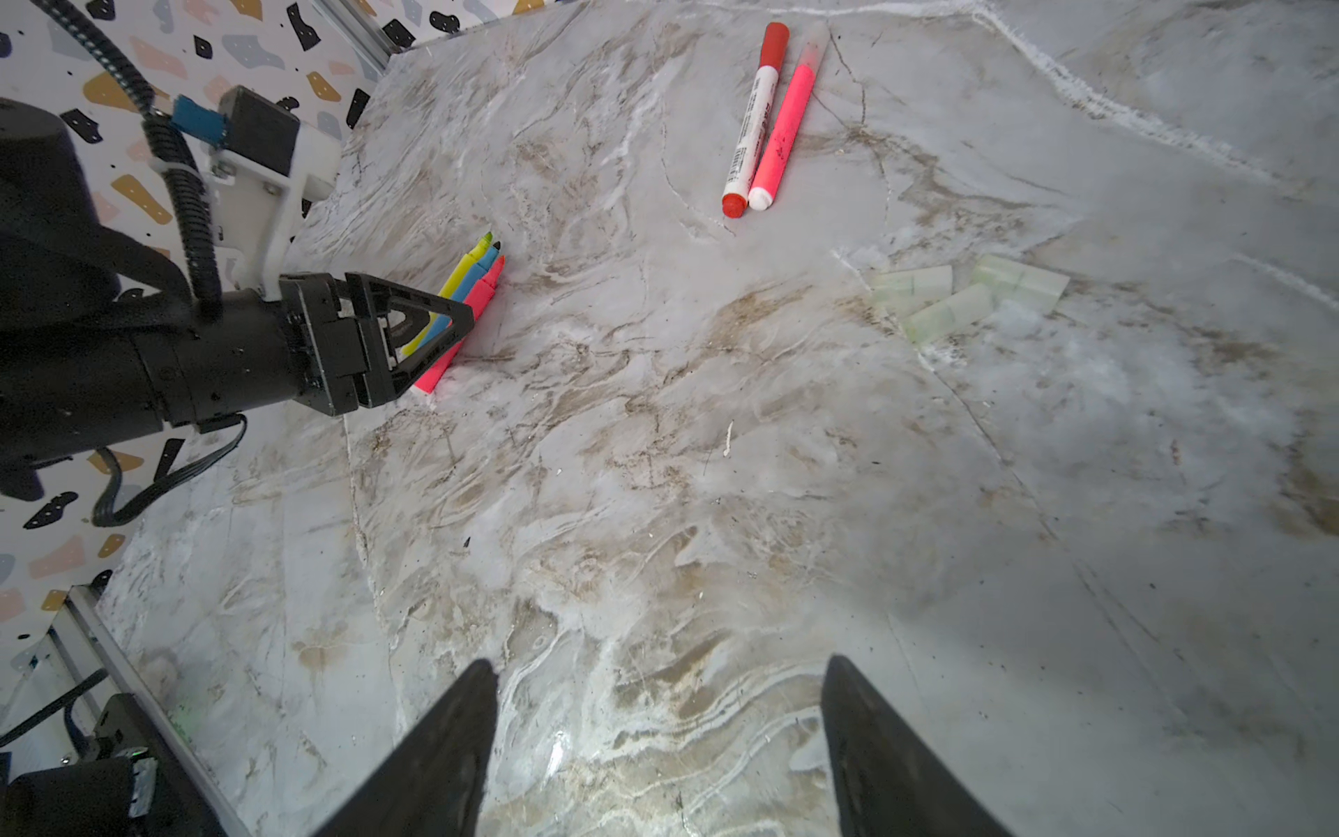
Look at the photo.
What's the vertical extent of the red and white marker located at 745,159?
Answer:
0.6 in
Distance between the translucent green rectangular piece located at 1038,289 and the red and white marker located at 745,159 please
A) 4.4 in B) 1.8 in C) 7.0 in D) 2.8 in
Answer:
C
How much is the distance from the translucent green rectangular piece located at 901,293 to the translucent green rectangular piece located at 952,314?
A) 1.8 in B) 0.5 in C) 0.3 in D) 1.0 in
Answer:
D
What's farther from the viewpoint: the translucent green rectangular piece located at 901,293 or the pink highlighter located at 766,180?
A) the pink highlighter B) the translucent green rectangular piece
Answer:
A
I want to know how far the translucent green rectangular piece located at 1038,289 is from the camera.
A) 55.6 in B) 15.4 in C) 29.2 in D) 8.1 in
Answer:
D
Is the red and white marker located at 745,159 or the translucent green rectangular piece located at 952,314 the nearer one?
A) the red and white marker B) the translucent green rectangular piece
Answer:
B
